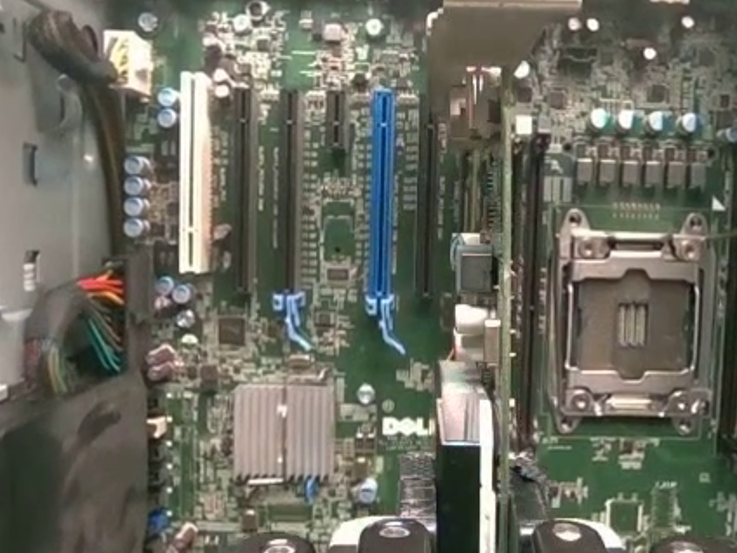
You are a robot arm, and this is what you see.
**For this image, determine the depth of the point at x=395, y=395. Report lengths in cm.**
31.6

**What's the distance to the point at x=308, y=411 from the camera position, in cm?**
31.4

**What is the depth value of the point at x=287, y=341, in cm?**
31.7

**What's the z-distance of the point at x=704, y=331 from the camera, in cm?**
30.2

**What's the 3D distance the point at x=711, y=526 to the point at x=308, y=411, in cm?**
19.8

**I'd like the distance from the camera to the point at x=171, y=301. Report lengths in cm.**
31.3

